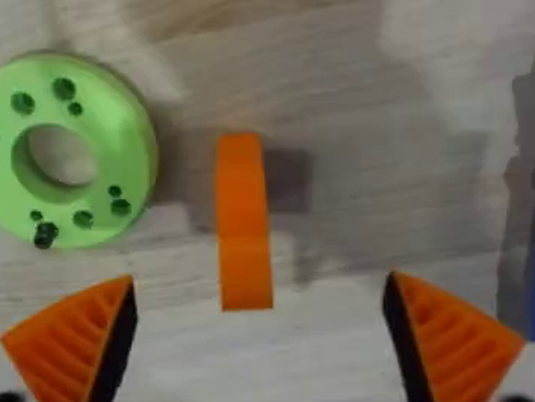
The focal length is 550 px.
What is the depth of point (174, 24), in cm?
23.9
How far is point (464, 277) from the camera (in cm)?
30.7
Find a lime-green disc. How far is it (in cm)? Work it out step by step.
Pixel: (50, 89)
Edge pixels: (56, 55), (56, 247)
Apparent span = 247 - 55 = 192 px
Actual span ≈ 8.8 cm
Distance from the camera = focal length × actual span / apparent span = 550 × 8.8 / 192 = 25.2 cm
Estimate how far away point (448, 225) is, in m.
0.291
